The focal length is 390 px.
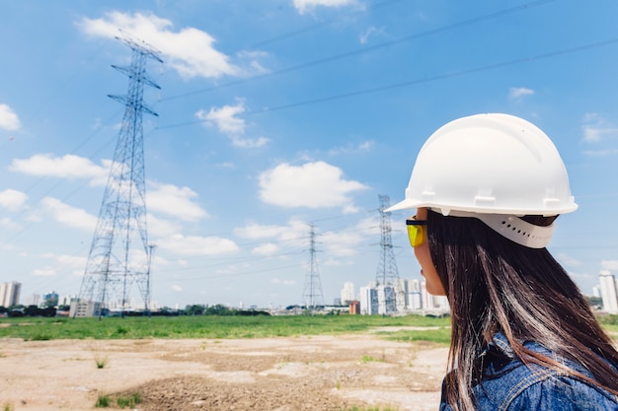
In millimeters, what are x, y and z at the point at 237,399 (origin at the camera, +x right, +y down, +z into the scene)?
(-1046, 2843, 5648)

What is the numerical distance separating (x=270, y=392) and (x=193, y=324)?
25451 millimetres

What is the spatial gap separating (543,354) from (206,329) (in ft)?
77.6

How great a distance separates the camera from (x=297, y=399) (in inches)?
222

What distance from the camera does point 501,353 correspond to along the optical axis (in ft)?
2.68

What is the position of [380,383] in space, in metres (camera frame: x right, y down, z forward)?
(1.26, 3.13, 6.78)

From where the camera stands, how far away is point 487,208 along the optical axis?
102cm

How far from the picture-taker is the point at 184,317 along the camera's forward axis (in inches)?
1951

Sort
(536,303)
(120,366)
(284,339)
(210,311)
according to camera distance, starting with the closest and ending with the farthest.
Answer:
(536,303) → (120,366) → (284,339) → (210,311)

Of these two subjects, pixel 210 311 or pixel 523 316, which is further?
pixel 210 311

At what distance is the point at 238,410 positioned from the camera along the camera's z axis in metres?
5.17

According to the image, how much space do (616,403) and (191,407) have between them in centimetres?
567

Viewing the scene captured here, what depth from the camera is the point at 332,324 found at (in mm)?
30844

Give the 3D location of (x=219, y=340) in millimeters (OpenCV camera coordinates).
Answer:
(-3753, 5682, 16234)

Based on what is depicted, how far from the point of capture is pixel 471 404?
821mm

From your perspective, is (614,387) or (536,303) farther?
(536,303)

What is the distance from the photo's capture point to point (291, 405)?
5.36 metres

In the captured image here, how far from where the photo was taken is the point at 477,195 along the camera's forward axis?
1.09m

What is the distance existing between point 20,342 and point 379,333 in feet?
51.9

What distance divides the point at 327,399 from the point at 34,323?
3455cm

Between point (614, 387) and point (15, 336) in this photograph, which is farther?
point (15, 336)

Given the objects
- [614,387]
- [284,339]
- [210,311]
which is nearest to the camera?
[614,387]

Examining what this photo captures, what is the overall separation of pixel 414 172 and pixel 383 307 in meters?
53.0
